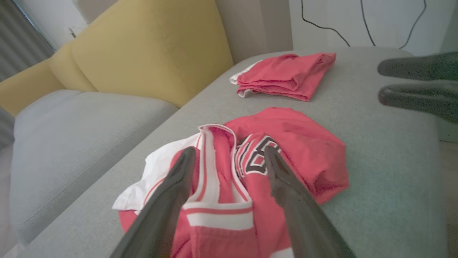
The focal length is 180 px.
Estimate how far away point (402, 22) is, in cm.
54.4
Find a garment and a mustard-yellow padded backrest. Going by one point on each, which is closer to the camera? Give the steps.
Garment: at (287, 75), depth: about 32.4 cm
Mustard-yellow padded backrest: at (151, 52), depth: about 57.3 cm
Comparison: 32.4 < 57.3
Closer to the camera: garment
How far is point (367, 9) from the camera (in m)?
0.580
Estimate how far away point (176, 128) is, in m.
0.377
